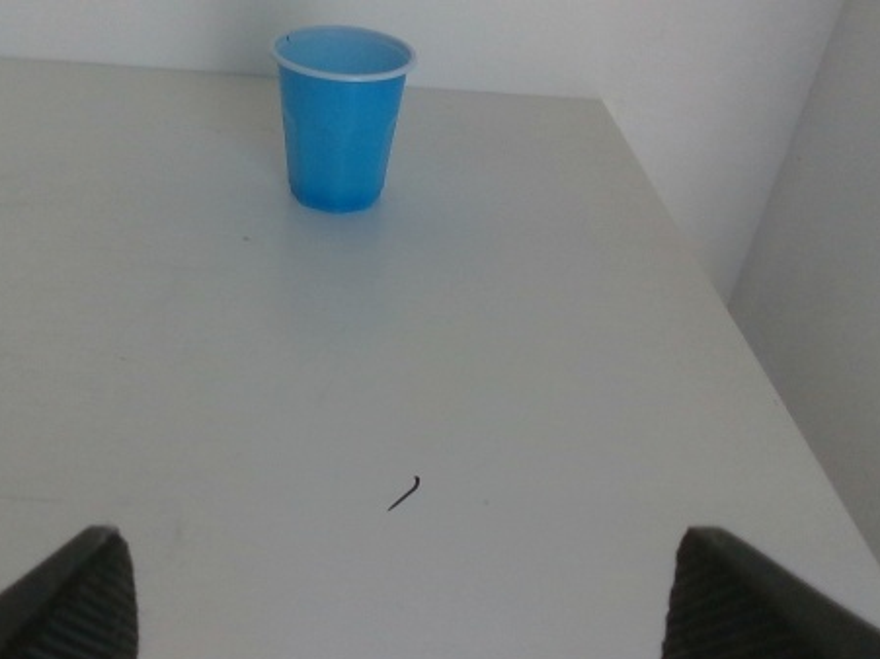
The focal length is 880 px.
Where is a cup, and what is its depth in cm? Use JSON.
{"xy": [328, 174], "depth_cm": 46.1}
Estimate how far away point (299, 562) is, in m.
0.284
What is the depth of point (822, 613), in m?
0.090
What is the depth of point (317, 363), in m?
0.367
